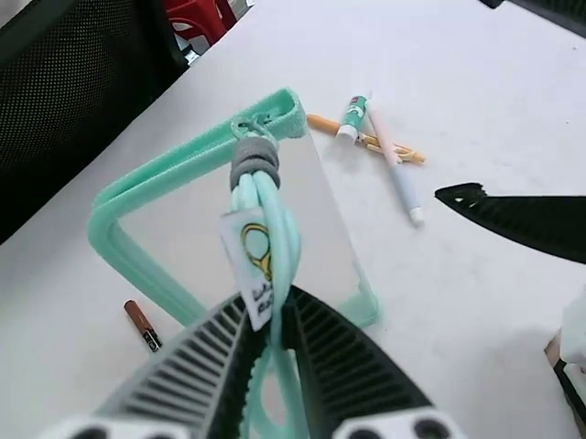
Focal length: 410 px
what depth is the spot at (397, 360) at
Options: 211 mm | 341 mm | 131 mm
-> 341 mm
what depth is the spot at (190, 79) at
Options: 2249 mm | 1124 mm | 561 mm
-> 561 mm
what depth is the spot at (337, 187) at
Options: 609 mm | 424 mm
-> 424 mm
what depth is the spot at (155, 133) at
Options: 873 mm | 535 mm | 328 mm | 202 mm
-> 535 mm
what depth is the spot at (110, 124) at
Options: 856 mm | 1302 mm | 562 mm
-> 562 mm
